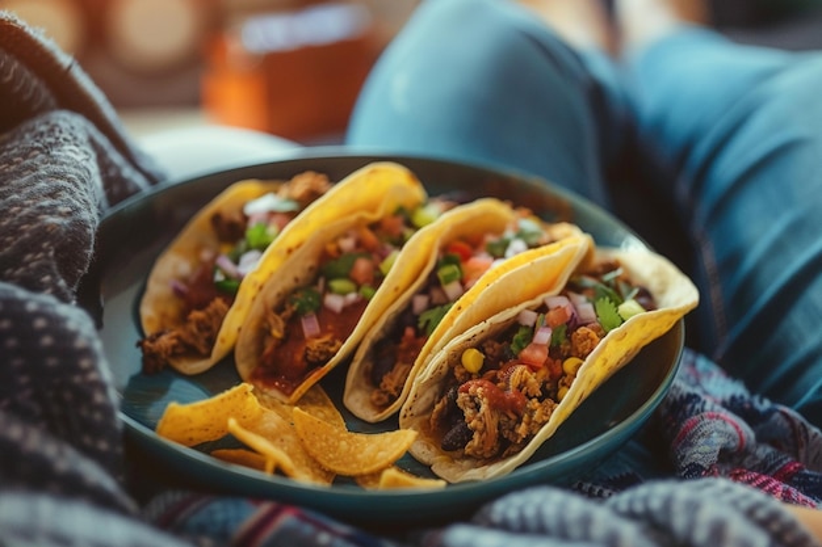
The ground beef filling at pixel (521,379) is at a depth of 54 centimetres.
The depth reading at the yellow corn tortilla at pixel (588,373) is 54 centimetres.
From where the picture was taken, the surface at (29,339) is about 47 centimetres away.
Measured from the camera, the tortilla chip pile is 53 centimetres away.
